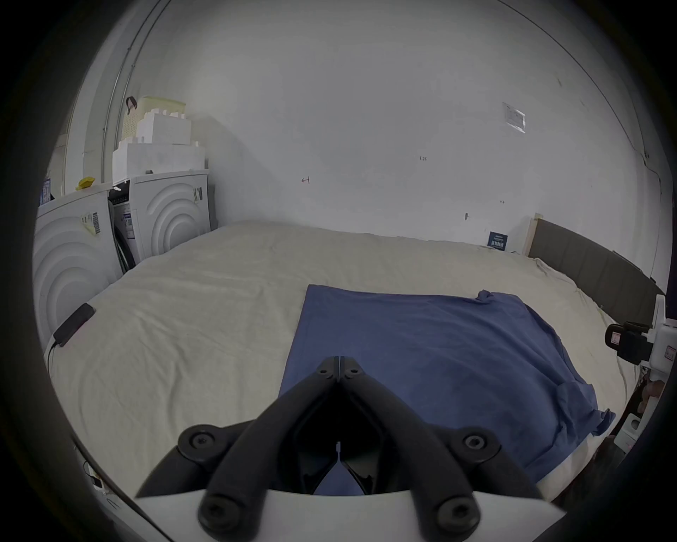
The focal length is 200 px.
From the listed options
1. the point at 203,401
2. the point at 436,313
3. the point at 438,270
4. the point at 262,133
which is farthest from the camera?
the point at 262,133

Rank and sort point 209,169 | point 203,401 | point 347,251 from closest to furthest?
1. point 203,401
2. point 347,251
3. point 209,169

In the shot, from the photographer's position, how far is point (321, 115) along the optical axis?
88.2cm

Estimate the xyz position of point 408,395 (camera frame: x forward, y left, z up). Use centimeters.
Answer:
(24.3, -10.1, -17.8)

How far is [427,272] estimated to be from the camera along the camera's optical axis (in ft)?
2.061

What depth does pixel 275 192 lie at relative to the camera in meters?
1.085

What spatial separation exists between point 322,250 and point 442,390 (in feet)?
1.949

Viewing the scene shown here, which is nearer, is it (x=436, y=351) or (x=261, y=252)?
(x=436, y=351)

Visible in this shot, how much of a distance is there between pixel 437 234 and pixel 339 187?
0.644 m

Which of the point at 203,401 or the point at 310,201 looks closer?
the point at 203,401

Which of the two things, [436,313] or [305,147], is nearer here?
[436,313]

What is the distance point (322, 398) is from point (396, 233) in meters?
1.149

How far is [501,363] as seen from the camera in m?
0.275

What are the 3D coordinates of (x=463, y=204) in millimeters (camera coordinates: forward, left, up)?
(1025, -756, 411)

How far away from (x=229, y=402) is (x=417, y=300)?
0.435m

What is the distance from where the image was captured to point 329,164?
39.44 inches

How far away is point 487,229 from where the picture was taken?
1.071m

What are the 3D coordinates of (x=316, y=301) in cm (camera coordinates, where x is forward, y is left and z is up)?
(42.9, 4.8, -6.4)

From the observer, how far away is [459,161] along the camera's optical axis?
0.917 meters

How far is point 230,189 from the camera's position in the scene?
1.085 metres

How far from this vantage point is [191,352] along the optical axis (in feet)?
0.845

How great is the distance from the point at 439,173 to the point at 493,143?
0.471 metres

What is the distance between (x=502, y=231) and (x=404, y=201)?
757 mm
